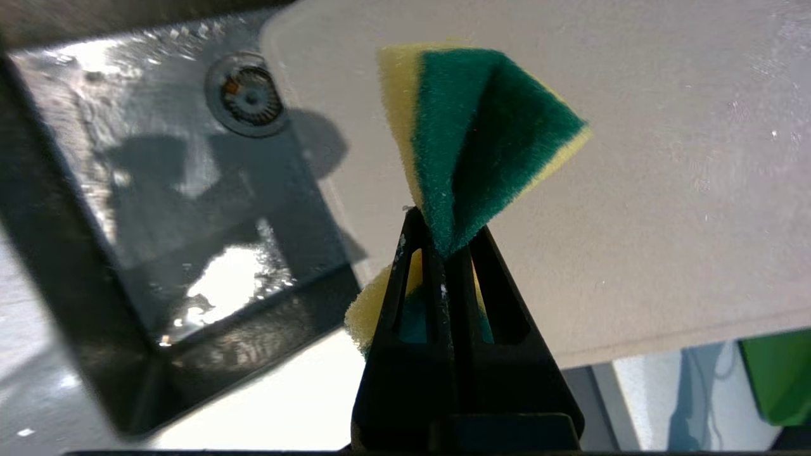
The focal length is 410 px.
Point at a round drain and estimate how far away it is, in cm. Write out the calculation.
Pixel: (243, 100)
Edges: (226, 57), (257, 137)
Apparent size = √((257 − 226)² + (137 − 57)²) = 86 px
Physical size ≈ 11.7 cm
Distance from the camera = focal length × physical size / apparent size = 410 × 11.7 / 86 = 55.8 cm
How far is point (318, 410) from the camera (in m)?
0.37
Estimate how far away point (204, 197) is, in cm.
54.0
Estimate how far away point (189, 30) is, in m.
0.54
